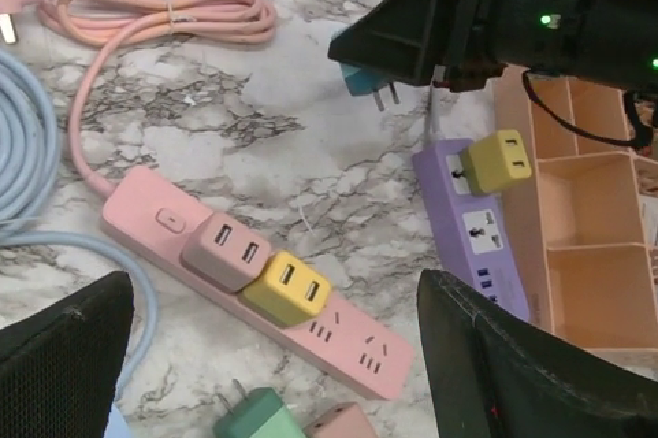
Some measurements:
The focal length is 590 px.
<question>Can you tell how far the yellow plug seen at (287, 293) is from the camera (centimetres)? Tell me briefly.</question>
<answer>About 33.4 cm.</answer>
<question>What's the actual width across the yellow plug seen at (287, 293) (centimetres)? Tell me briefly.</question>
<answer>Best guess: 4.0 cm.</answer>
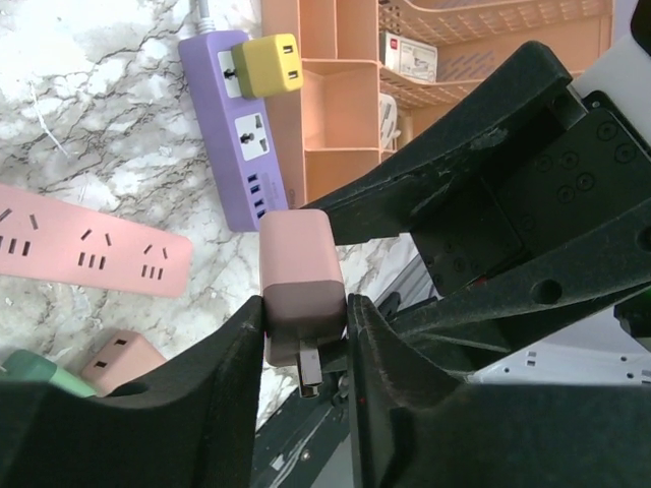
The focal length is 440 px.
<question>Can you tell how far the green plug seen at (26, 366) is from the camera (centimetres)? Tell me briefly.</question>
<answer>About 23.3 cm.</answer>
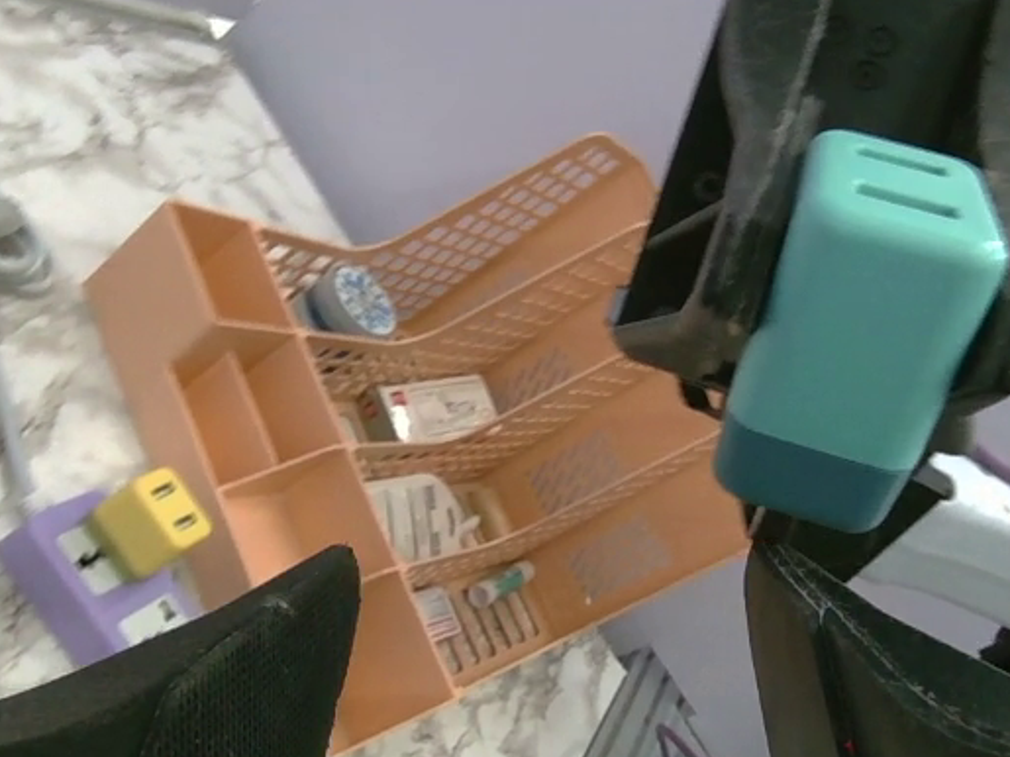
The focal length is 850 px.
<question>Can you tell how far the yellow plug is from the camera (centimetres)? Tell me briefly.</question>
<answer>About 39.3 cm.</answer>
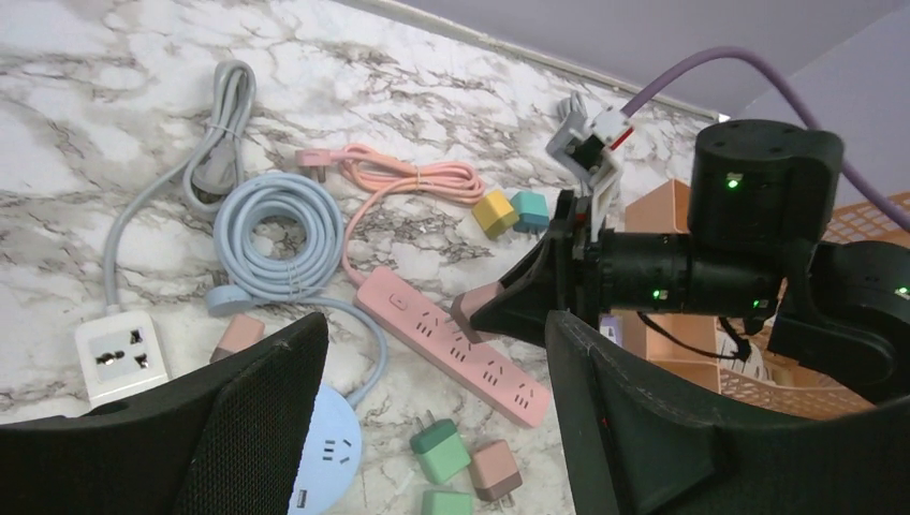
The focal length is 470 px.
<question>Can you tell how far the round blue socket hub seen at (333, 447) is from the camera (centimetres)? Tell me briefly.</question>
<answer>About 38.3 cm.</answer>
